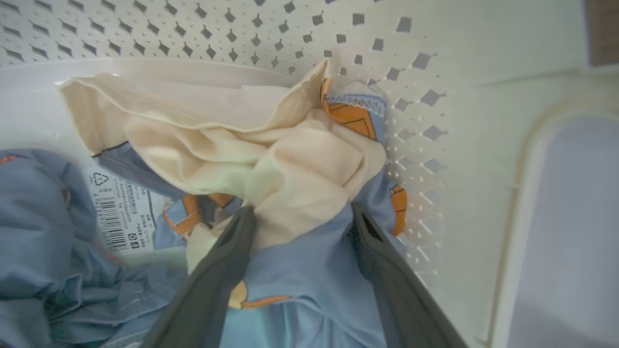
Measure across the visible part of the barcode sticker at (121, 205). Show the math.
Actual size ≈ 3.8 cm
Edges: (105, 240), (132, 184)
Apparent size = √((132 - 105)² + (240 - 184)²) = 62 px
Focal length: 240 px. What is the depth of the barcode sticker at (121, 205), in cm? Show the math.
Depth = focal length · actual size / apparent size = 240 · 3.8 / 62 = 14.7 cm
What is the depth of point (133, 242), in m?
0.146
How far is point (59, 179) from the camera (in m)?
0.126
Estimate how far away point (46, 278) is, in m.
0.101
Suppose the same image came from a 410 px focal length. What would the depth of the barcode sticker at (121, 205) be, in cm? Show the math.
Depth = focal length · actual size / apparent size = 410 · 3.8 / 62 = 25.1 cm
